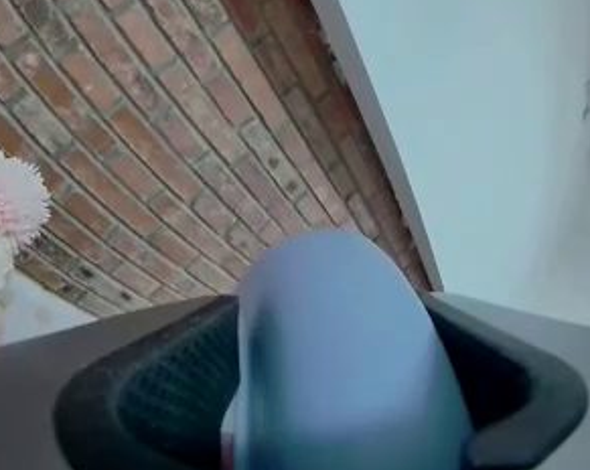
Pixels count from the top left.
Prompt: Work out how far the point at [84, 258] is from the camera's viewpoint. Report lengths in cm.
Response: It's 61.8 centimetres away.

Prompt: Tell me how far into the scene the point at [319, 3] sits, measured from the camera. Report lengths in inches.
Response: 17.6 inches, roughly.

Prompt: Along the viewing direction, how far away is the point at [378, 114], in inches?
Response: I'd estimate 22.9 inches.

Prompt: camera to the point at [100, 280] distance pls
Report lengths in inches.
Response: The point at [100, 280] sits about 26.1 inches away.

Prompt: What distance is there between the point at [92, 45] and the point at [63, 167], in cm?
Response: Approximately 22.6 centimetres.

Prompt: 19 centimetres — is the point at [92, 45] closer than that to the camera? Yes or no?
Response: no

